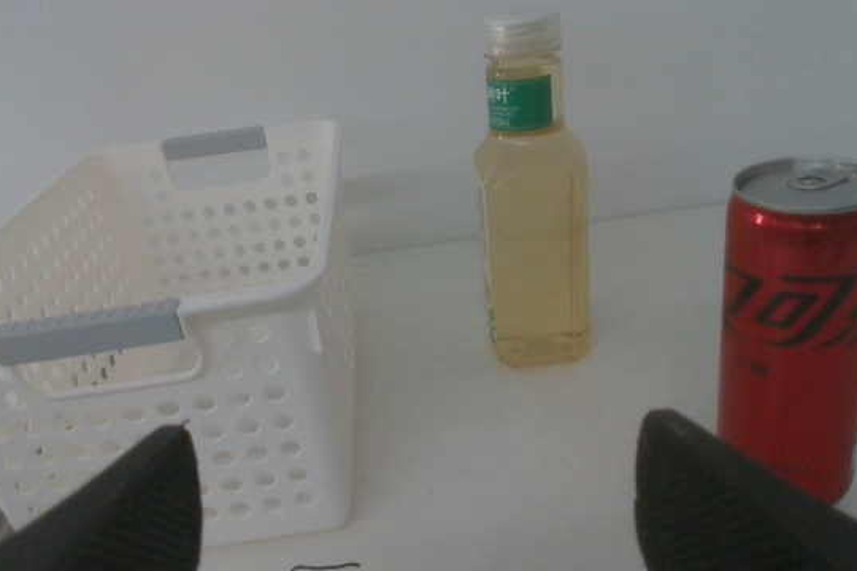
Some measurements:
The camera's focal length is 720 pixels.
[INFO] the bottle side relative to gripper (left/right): right
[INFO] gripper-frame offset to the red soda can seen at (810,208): right by 14.1 cm / up by 0.7 cm / forward by 14.4 cm
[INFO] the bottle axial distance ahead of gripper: 27.6 cm
